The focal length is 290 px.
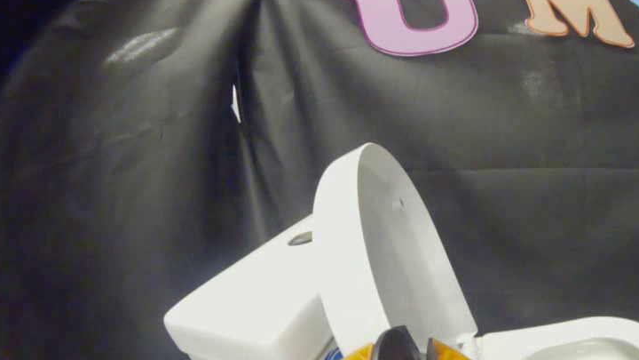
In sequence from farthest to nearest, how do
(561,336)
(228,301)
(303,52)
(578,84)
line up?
(303,52)
(578,84)
(561,336)
(228,301)

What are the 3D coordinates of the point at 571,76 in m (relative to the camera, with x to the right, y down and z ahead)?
(0.546, -0.334, 0.460)

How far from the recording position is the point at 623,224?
0.41 meters

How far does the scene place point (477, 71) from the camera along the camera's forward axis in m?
0.57

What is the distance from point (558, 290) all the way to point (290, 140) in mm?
840

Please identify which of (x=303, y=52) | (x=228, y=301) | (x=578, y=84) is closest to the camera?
(x=228, y=301)

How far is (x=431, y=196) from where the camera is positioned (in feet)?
2.13

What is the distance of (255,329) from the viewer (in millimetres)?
134

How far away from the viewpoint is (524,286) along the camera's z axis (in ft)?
1.84

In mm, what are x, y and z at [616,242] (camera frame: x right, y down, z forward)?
(727, 135, 426)

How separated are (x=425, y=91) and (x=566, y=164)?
0.39m

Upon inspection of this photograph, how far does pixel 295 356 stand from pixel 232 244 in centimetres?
60.5

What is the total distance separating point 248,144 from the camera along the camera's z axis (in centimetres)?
75.5

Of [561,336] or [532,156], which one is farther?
[532,156]

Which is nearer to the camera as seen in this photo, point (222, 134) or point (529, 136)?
point (529, 136)

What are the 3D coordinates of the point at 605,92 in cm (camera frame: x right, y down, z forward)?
(64.0, -30.9, 41.9)

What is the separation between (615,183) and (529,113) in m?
0.30

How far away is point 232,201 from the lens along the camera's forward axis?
2.321 feet

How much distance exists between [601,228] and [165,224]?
101.9 cm

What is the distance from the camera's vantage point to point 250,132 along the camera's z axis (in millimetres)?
758

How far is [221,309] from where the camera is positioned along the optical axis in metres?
0.16

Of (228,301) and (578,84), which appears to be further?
(578,84)

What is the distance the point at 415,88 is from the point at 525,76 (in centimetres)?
26.6
